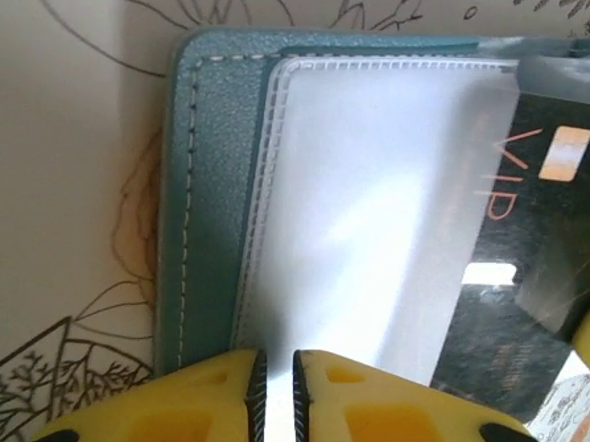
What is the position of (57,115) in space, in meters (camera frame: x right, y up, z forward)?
(-0.029, 0.013, 0.059)

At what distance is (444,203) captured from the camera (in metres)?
0.10

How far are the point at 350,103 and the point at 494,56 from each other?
0.03 m

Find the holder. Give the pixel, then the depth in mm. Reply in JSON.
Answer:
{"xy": [211, 210], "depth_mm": 75}

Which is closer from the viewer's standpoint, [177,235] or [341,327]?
[177,235]

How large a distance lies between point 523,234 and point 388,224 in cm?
3.6

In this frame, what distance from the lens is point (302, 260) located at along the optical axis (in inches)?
3.47

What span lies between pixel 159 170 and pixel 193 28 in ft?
0.07

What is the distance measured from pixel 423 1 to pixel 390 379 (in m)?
0.07

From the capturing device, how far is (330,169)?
8.4cm

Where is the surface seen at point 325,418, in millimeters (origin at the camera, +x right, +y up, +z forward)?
(4, -25, 68)

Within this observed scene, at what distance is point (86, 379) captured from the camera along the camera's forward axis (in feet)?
0.25

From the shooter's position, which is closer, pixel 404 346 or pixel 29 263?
pixel 29 263

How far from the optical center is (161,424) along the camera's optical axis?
72 mm

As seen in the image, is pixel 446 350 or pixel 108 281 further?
pixel 446 350

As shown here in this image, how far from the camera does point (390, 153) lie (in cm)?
9.0

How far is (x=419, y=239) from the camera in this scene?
0.340ft

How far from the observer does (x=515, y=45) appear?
9.8cm
